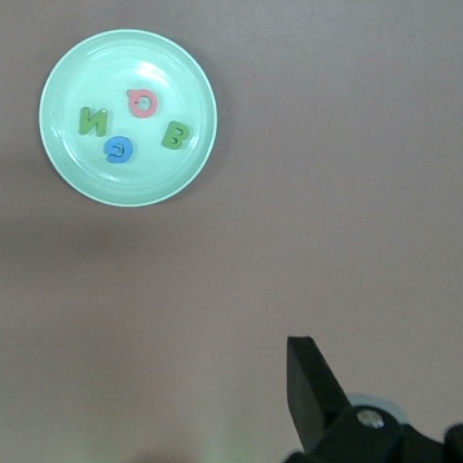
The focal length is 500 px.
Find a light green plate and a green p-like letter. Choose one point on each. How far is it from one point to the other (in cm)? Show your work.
Light green plate: at (127, 101), depth ≈ 57.6 cm
Green p-like letter: at (89, 120), depth ≈ 57.8 cm
Gap across the image ≈ 4.9 cm
Depth gap = 57.8 − 57.6 = 0.2 cm
Total distance = √(gap across the image² + depth gap²) = √(4.9² + 0.2²) = 4.9 cm
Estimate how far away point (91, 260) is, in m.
0.613
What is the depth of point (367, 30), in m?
0.564
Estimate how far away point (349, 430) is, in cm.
10.1
